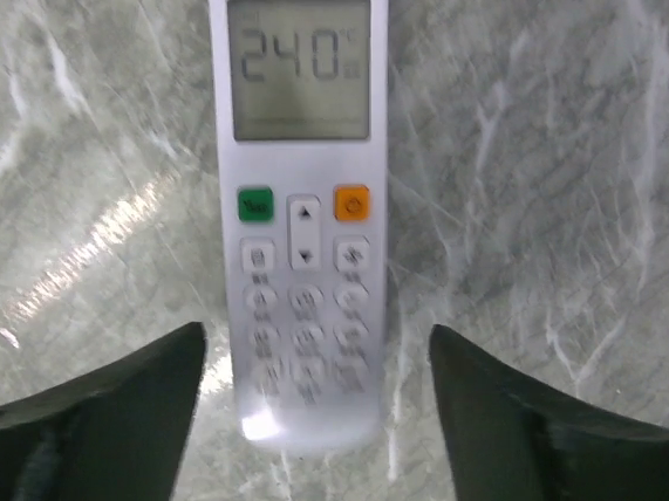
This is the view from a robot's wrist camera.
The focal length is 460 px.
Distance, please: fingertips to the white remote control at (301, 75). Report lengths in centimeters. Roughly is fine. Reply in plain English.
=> The fingertips are 8cm from the white remote control.
